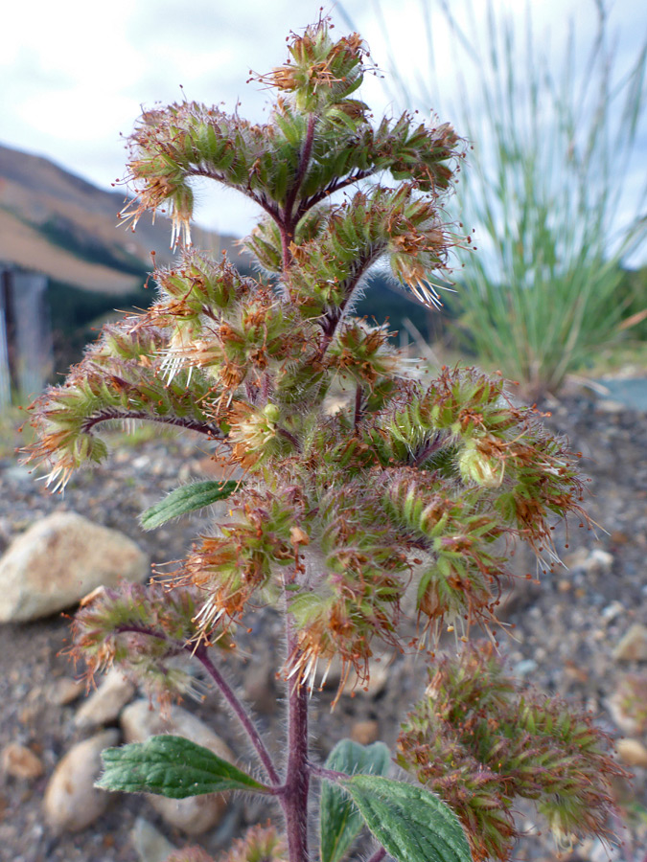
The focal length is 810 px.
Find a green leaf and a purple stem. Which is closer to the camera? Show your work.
Green leaf: pixel (172, 769), depth ≈ 14.0 cm
Purple stem: pixel (224, 691), depth ≈ 16.2 cm
Depths: 14.0 < 16.2
Closer: green leaf
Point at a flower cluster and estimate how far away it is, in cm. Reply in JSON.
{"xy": [141, 636], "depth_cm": 15.5}
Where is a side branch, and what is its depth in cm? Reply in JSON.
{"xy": [151, 419], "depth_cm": 13.5}
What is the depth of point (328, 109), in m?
0.126
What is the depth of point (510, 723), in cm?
14.6
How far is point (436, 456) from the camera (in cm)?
13.0
